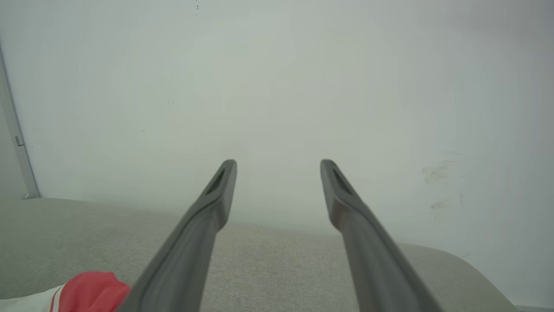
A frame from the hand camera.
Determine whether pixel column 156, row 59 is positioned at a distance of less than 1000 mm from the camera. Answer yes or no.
yes
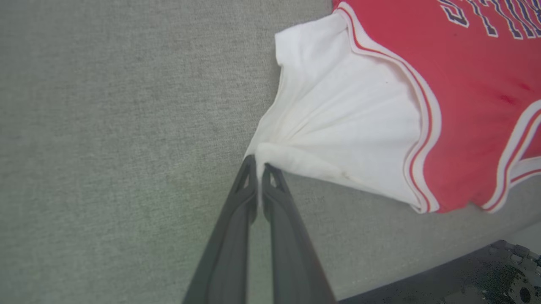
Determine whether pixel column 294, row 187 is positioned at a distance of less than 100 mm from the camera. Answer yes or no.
no
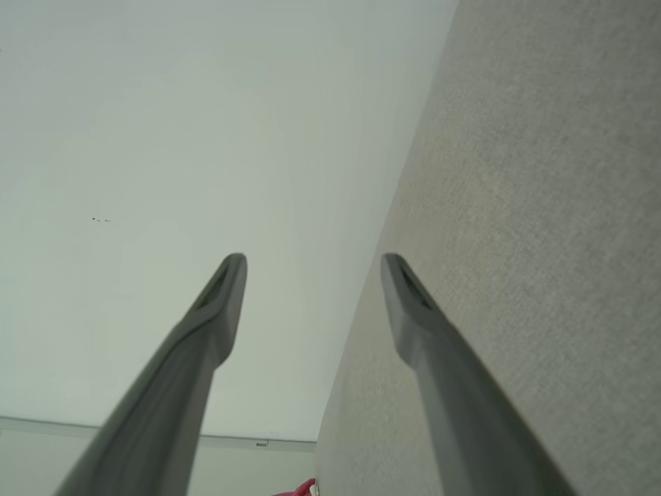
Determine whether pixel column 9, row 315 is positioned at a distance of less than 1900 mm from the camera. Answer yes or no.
yes
